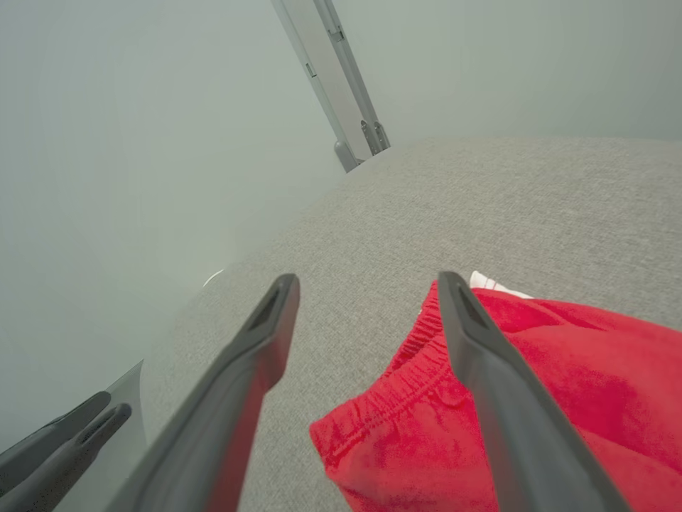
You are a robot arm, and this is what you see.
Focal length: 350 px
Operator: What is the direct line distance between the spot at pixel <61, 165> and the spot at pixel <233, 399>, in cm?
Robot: About 74.5 cm, straight-line.
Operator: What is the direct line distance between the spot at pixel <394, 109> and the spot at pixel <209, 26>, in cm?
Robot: About 47.7 cm, straight-line.
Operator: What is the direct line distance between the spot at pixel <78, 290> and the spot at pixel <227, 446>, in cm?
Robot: About 79.4 cm, straight-line.
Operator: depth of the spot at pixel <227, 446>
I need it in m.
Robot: That's 0.064 m.
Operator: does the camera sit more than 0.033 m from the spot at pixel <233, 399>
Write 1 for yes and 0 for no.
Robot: 1
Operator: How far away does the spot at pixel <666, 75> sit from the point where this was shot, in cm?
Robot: Around 44.0 cm.
